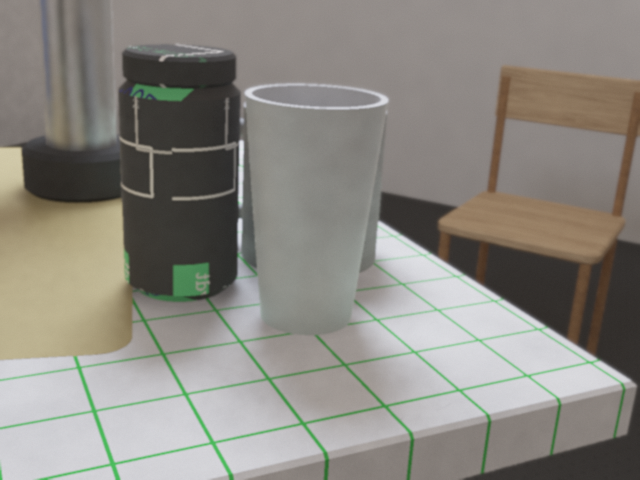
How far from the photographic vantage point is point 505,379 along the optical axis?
35.7 cm

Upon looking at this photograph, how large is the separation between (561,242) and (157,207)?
5.901 feet

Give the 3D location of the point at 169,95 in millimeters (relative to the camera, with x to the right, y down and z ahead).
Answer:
(-72, -69, 376)

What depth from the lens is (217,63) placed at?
1.250 ft

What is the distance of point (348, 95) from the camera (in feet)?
1.306

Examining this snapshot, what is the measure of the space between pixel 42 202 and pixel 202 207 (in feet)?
0.718

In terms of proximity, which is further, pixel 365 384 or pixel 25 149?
pixel 25 149

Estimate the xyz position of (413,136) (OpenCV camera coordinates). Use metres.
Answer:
(0.466, -0.515, 3.915)

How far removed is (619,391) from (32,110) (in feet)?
15.691

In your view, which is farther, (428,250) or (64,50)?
(428,250)

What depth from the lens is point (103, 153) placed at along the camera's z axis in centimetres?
56.7

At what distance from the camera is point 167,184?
0.389 m

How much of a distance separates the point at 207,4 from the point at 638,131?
2780 mm

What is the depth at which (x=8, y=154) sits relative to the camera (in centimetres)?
68.7

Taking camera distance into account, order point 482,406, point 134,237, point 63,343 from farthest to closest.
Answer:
point 134,237, point 63,343, point 482,406

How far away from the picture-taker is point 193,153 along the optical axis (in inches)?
15.19

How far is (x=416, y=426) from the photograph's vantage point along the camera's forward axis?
1.041 feet
